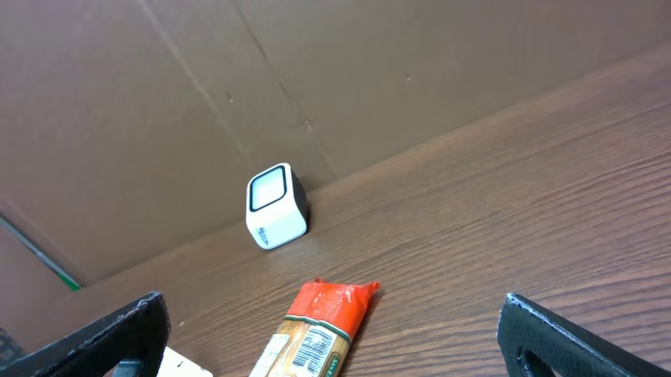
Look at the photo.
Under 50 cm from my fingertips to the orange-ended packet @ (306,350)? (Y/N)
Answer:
Y
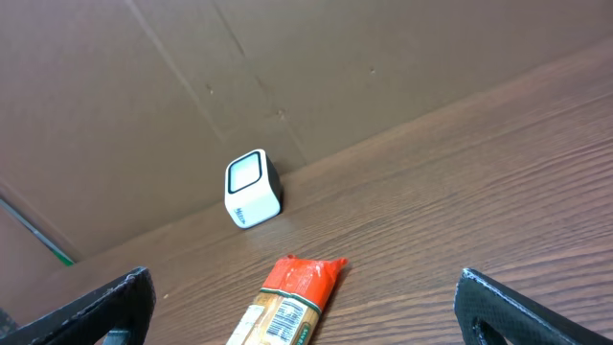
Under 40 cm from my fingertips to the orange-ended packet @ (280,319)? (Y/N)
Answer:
Y
